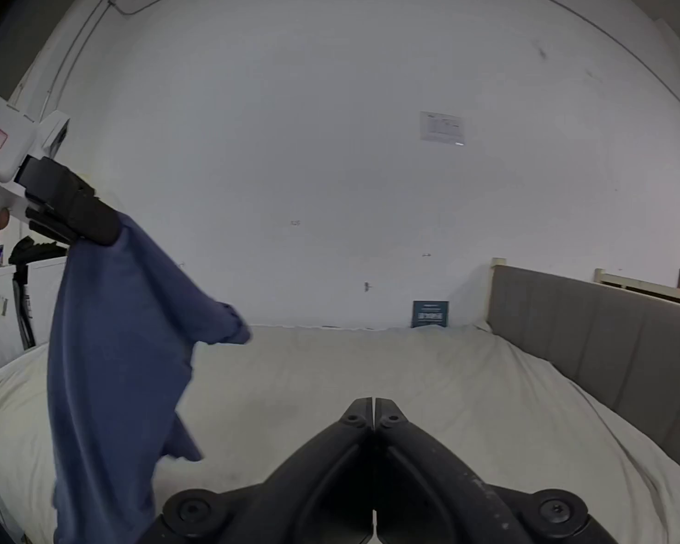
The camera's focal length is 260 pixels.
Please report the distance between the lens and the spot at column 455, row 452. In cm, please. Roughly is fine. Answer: 37
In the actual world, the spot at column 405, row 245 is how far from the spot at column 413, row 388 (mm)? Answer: 712
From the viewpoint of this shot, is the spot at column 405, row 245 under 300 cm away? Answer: yes
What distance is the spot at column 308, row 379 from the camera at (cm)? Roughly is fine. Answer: 67
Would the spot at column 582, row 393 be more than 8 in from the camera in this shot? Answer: yes
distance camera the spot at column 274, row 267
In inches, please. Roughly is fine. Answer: 48
